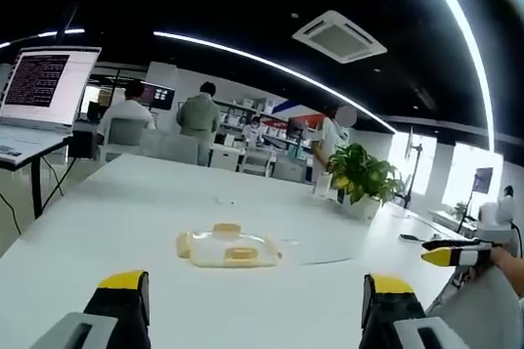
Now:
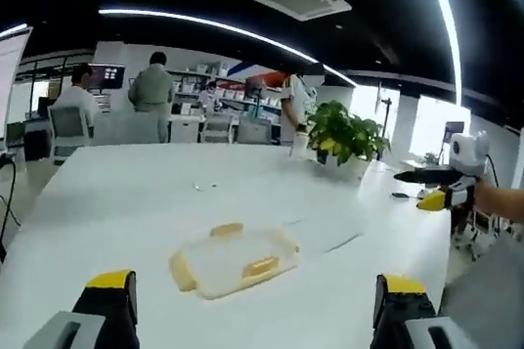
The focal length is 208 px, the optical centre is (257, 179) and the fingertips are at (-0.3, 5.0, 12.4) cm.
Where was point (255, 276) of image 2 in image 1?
[236, 259]
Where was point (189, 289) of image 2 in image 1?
[184, 257]
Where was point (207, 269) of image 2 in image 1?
[201, 248]
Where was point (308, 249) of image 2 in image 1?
[292, 259]
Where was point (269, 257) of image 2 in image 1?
[249, 248]
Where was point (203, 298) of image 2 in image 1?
[193, 265]
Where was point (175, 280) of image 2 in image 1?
[177, 250]
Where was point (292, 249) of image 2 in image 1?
[275, 253]
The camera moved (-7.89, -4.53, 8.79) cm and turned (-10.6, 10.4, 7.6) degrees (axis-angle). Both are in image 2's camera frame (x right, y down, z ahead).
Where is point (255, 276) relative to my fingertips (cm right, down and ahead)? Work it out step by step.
Match in image 1: (236, 259)
Lens distortion: small
Without the rotation = (236, 259) rotated by (10.6, -10.4, -7.6) degrees = (207, 223)
Shift in y = 223 - 276 = -53 px
Pixels from centre = 223 - 179 = 44 px
Depth = (focal length * move down - pixels from centre * move ahead) / shift = (208 * (-4.53) - 44 * 8.79) / (-53) = (-942.24 - 386.76) / (-53) = -1329 / (-53) = 25.1 cm
Right of the camera ~ -0.2 cm
Down from the camera ~ 12.6 cm
Offset = (right, down, depth) - fingertips = (-0.2, 12.6, 25.1) - (-0.3, 5.0, 12.4) = (0.1, 7.6, 12.7) cm
If I closed now, would that point be between the fingertips? no
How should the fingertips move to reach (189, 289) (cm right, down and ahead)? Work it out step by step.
Match in image 1: (184, 257)
Lens distortion: too large to triangulate
Estimated depth ~ 22.5 cm
Right of the camera ~ -8.6 cm
Down from the camera ~ 13.9 cm
Offset = (right, down, depth) - fingertips = (-8.6, 13.9, 22.5) - (-0.3, 5.0, 12.4) = (-8.3, 8.9, 10.1) cm
If I closed now, would that point be between the fingertips? no
